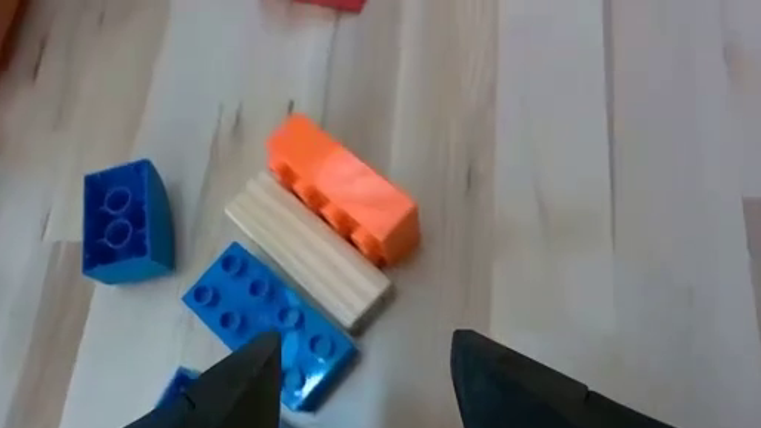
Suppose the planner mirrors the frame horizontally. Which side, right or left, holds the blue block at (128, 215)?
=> right
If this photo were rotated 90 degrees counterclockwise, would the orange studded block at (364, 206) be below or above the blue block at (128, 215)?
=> above
